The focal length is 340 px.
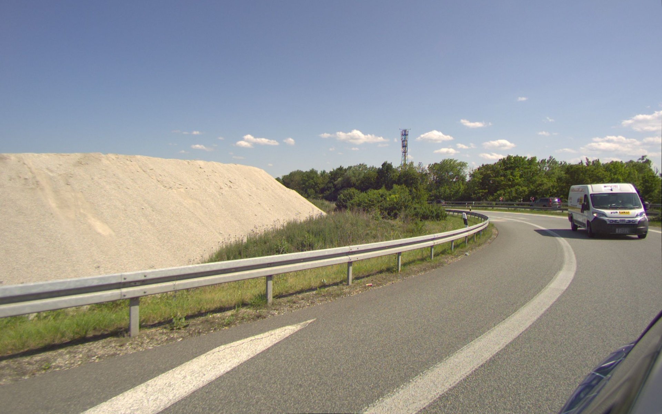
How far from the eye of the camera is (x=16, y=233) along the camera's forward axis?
20755mm

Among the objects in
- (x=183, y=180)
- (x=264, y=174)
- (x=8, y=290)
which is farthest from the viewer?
(x=264, y=174)

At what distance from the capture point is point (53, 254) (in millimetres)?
20859

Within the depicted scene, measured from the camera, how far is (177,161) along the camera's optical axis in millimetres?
38548

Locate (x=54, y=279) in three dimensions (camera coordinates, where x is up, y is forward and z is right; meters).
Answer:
(-4.19, 19.57, -15.53)

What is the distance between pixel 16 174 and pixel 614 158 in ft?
248

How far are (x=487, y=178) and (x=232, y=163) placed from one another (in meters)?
55.2

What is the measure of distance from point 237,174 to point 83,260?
82.3 feet

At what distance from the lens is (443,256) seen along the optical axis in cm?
1082

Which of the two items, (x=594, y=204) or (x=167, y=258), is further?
(x=167, y=258)

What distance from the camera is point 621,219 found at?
14.7 metres

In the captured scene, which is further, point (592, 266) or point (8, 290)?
point (8, 290)

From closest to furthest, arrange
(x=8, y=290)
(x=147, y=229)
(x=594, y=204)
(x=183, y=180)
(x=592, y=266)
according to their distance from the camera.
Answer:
(x=592, y=266)
(x=594, y=204)
(x=8, y=290)
(x=147, y=229)
(x=183, y=180)

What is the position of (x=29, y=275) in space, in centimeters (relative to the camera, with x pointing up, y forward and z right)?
(-386, 1909, -1656)

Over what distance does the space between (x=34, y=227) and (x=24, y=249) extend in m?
2.07

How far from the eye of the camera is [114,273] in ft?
71.5

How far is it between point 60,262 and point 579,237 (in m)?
27.9

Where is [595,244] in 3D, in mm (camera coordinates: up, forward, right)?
(-1506, 13111, 10322)

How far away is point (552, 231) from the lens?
18.8 m

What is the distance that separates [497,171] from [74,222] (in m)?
76.1

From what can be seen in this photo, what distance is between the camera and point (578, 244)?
1301cm

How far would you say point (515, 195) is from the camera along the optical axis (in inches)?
2514

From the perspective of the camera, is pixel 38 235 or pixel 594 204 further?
pixel 38 235
